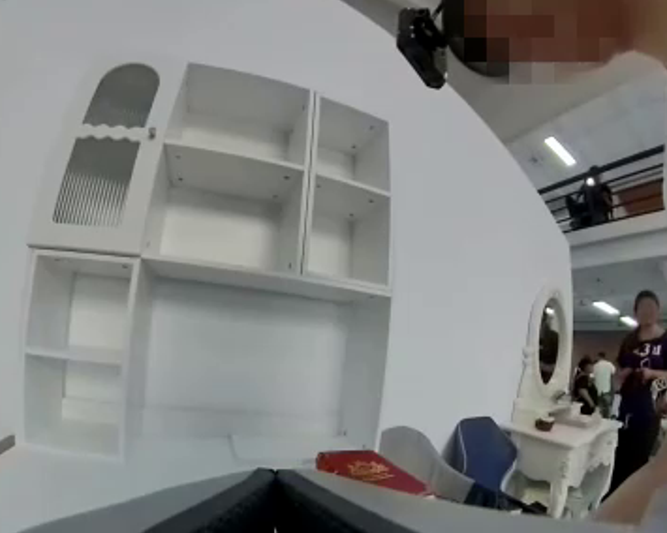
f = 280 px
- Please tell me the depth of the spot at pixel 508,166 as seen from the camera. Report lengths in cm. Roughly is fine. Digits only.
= 188
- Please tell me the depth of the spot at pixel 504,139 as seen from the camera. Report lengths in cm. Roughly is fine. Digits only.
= 507
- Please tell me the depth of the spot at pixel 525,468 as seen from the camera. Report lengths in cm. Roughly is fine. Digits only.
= 114
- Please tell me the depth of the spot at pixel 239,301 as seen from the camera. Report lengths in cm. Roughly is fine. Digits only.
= 90
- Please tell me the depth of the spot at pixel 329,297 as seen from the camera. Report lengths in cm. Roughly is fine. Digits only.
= 97
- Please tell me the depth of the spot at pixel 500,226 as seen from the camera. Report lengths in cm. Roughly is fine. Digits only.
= 165
